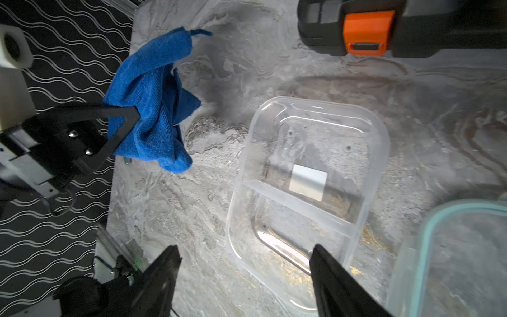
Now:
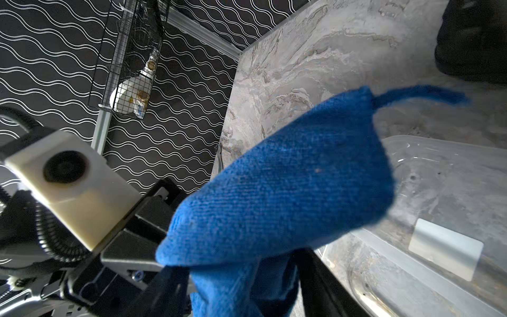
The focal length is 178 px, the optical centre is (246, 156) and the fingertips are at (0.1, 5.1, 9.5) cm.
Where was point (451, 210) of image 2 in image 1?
[312, 153]
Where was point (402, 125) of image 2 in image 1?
[283, 91]
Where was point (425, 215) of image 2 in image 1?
[298, 161]
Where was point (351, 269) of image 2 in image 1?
[253, 217]
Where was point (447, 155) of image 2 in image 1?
[309, 112]
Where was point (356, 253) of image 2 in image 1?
[256, 203]
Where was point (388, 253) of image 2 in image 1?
[276, 196]
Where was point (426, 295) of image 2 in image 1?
[299, 219]
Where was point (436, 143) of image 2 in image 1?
[301, 101]
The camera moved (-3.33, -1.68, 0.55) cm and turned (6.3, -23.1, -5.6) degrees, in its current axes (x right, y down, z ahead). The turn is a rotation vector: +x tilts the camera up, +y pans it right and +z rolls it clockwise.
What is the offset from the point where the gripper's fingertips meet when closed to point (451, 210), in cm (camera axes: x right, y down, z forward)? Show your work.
Same point in image 1: (312, 153)
Lens distortion: small
Without the rotation = (312, 153) rotated by (-6.3, 23.1, 5.6) degrees = (414, 188)
Shift in x = 414 - 451 = -37 px
Pixels from centre = 414 - 246 = 168 px
Depth = (focal length × move right - pixels from centre × move ahead) / shift = (178 × (-3.33) - 168 × 0.55) / (-37) = (-592.74 - 92.4) / (-37) = -685.14 / (-37) = 18.5 cm
Right of the camera ≈ 21.4 cm
Down from the camera ≈ 5.3 cm
From the fingertips = (right, down, depth) - fingertips = (21.4, 5.3, 18.5) - (0.1, 5.1, 9.5) = (21.3, 0.2, 9.0) cm
If I closed now, would that point be between the fingertips? no
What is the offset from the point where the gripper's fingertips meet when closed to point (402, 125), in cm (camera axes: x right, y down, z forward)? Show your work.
Same point in image 1: (283, 91)
Lens distortion: small
Without the rotation = (283, 91) rotated by (-6.3, 23.1, 5.6) degrees = (373, 111)
Shift in x = 373 - 402 = -29 px
Pixels from centre = 373 - 246 = 127 px
Depth = (focal length × move right - pixels from centre × move ahead) / shift = (178 × (-3.33) - 127 × 0.55) / (-29) = (-592.74 - 69.85) / (-29) = -662.59 / (-29) = 22.8 cm
Right of the camera ≈ 20.1 cm
Down from the camera ≈ -3.7 cm
From the fingertips = (right, down, depth) - fingertips = (20.1, -3.7, 22.8) - (0.1, 5.1, 9.5) = (20.0, -8.8, 13.3) cm
If I closed now, would that point be between the fingertips? no
